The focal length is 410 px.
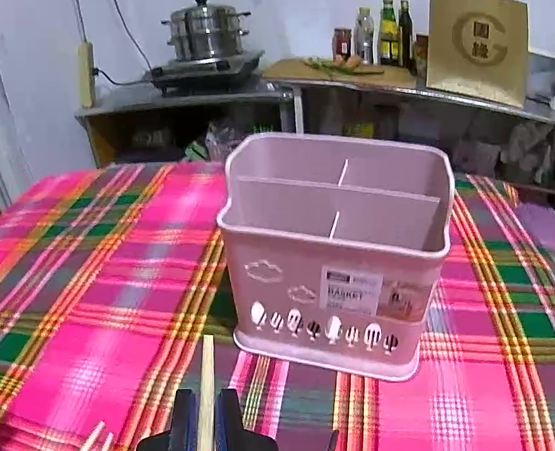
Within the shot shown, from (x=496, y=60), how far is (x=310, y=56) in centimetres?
74.1

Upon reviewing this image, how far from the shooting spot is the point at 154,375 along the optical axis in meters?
0.279

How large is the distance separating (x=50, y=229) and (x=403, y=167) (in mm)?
450

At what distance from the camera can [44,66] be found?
3.505 ft

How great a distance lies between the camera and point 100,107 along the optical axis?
1238mm

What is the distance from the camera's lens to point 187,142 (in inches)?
55.66

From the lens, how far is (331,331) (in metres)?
0.275

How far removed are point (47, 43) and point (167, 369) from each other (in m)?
1.231

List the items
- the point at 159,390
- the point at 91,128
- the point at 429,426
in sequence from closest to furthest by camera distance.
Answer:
the point at 429,426 → the point at 159,390 → the point at 91,128

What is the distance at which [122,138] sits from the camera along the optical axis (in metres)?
1.439

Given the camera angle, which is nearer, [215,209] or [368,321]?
[368,321]

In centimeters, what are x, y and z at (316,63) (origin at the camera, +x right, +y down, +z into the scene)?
(14.1, -51.9, 122.0)

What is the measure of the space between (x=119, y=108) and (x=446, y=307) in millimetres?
1192

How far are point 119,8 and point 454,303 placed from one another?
1594mm

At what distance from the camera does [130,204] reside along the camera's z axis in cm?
53.2

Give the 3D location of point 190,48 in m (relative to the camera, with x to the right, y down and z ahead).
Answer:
(-0.262, -0.604, 1.247)

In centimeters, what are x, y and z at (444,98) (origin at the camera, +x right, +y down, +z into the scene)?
(46.8, -36.0, 101.3)

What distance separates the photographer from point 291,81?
1.097 metres

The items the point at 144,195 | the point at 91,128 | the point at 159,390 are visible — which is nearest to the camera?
the point at 159,390

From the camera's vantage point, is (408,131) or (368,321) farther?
(408,131)

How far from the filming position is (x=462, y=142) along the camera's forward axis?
1.397 m

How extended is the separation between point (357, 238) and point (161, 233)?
0.867ft
